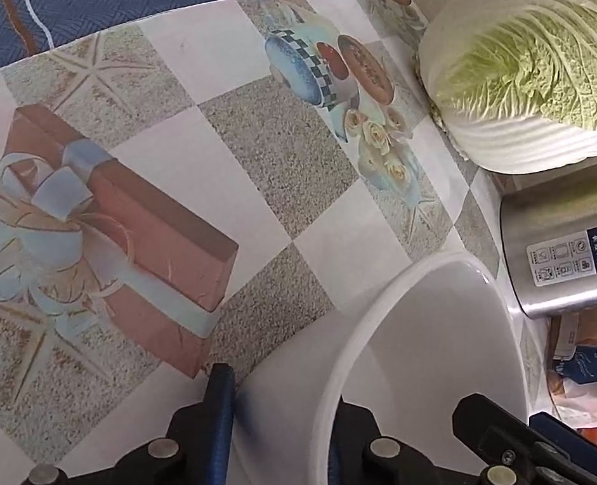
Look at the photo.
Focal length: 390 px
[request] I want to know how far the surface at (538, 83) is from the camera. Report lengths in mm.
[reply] 189 mm
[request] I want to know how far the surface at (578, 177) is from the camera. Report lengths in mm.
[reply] 271 mm
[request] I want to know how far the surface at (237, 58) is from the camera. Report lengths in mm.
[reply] 163 mm
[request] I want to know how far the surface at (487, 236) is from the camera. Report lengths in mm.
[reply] 287 mm
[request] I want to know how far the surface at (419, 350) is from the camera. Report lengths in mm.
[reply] 151 mm
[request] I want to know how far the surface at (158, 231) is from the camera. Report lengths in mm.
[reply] 121 mm
